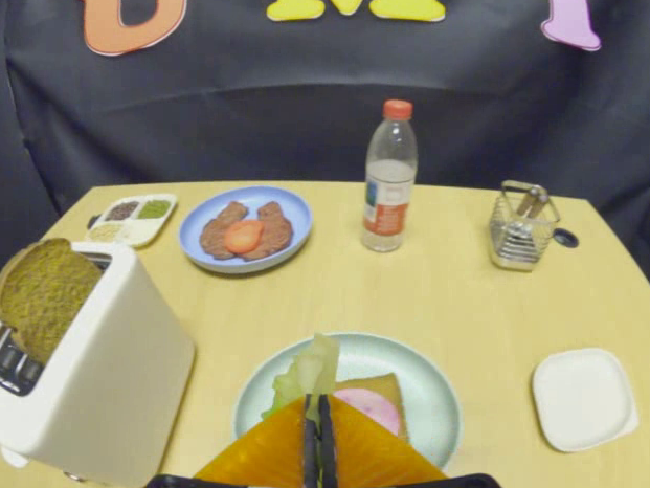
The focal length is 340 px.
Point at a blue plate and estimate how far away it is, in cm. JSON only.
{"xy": [255, 195], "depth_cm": 57.8}
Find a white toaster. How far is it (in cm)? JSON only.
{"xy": [79, 412], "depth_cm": 14.9}
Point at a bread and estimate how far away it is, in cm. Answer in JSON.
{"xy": [50, 275], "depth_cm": 18.9}
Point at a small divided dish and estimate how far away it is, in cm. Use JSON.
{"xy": [130, 221], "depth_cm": 52.7}
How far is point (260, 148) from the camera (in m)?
0.725
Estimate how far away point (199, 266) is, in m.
0.468
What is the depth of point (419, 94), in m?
0.617
